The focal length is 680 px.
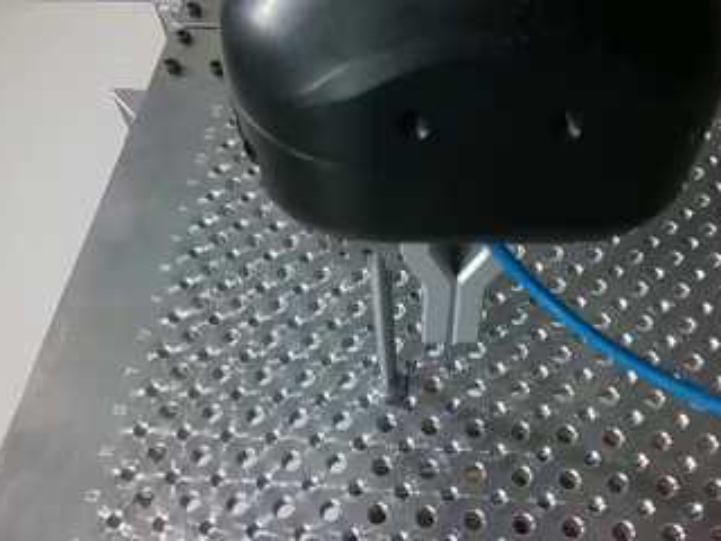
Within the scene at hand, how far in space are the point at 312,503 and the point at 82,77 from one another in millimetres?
375

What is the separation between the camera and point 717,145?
0.39 meters

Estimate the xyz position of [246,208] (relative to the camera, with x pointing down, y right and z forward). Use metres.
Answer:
(-0.034, -0.063, 0.386)

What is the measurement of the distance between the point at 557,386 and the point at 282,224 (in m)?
0.17

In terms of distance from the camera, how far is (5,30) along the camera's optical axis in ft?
1.82

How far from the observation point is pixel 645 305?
1.082ft

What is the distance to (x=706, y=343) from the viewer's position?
316mm

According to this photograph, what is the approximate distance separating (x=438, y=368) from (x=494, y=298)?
5.0 centimetres

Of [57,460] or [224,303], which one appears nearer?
[57,460]

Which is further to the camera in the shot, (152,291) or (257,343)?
(152,291)

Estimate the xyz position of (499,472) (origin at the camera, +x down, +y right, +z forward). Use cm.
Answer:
(8.7, 6.0, 28.9)

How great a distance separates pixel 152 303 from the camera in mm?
355

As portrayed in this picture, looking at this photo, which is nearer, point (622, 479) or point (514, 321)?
point (622, 479)

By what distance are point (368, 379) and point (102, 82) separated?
32.8 cm

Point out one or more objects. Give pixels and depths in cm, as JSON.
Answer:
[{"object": "post", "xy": [381, 314], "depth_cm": 26.3}]

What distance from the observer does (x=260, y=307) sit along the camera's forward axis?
34.8 centimetres

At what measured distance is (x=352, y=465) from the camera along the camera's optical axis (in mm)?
297

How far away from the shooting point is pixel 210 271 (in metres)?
0.37
